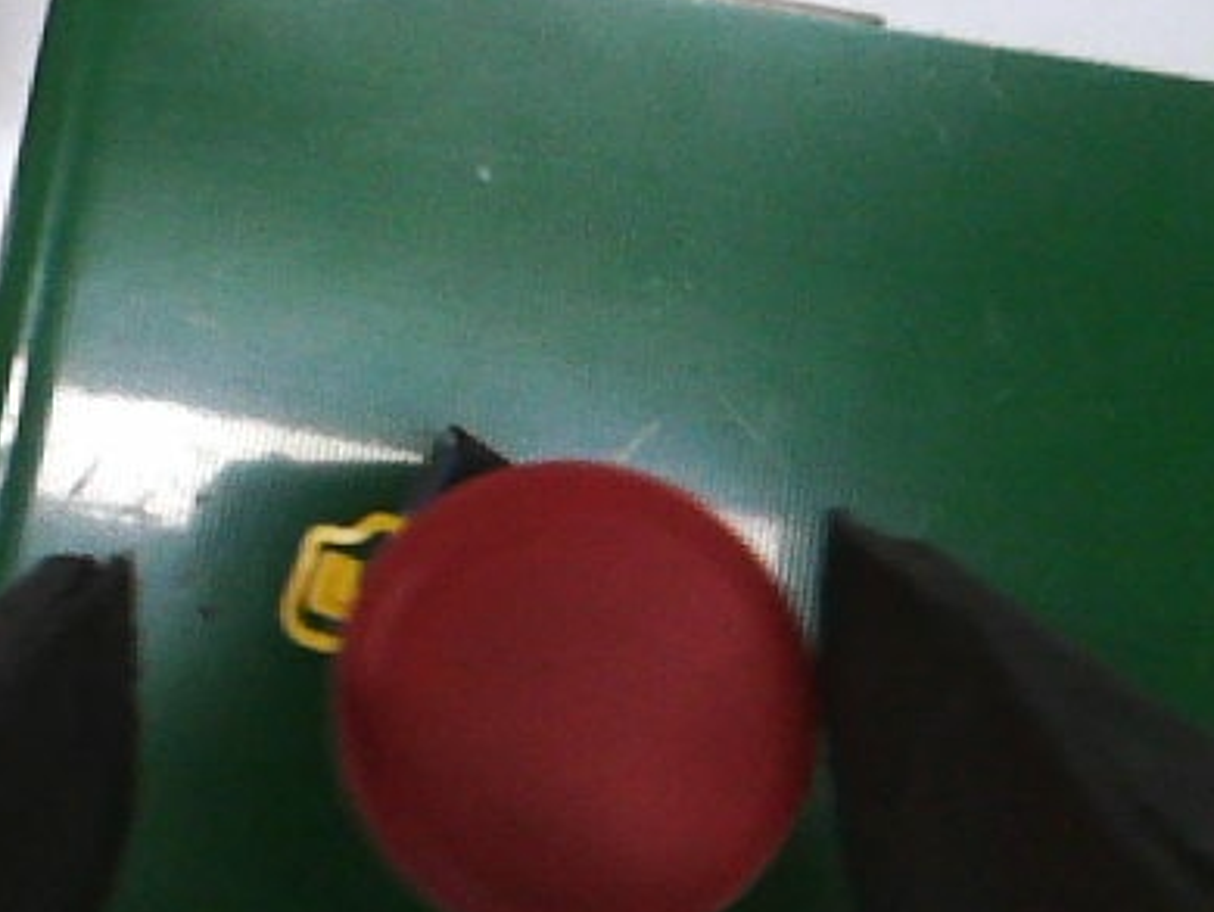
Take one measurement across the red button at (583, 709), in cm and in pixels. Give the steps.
Actual size ≈ 4.0 cm
Edges: (337, 709), (814, 709)
Size in the image = 814 − 337 = 477 px
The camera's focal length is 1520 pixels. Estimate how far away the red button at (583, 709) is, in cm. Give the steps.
Distance from the camera = focal length × actual size ÷ size in the image = 1520 × 4.0 ÷ 477 = 12.7 cm
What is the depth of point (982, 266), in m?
0.20
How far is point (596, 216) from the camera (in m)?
0.20
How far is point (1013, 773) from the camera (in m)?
0.10
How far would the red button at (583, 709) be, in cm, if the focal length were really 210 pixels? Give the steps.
Distance from the camera = focal length × actual size ÷ size in the image = 210 × 4.0 ÷ 477 = 1.8 cm
